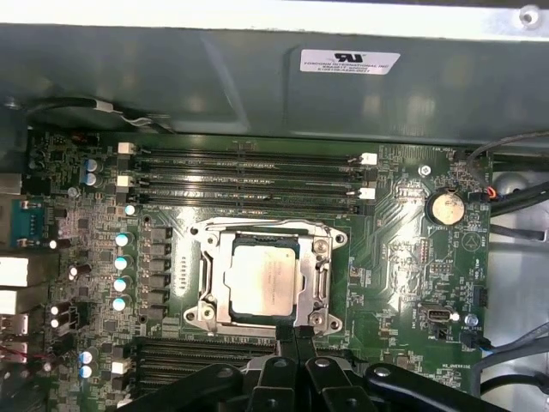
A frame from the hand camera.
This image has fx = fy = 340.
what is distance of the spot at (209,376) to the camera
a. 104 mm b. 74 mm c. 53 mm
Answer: a.
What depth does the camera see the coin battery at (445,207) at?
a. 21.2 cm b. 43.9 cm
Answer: a.
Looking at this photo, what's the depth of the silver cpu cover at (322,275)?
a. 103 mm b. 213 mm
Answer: b.
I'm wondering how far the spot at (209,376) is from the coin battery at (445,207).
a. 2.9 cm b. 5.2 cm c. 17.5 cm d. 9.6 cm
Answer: c.
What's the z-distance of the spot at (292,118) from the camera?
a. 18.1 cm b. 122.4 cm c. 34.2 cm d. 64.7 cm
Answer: a.
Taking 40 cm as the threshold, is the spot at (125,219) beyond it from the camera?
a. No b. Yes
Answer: a.
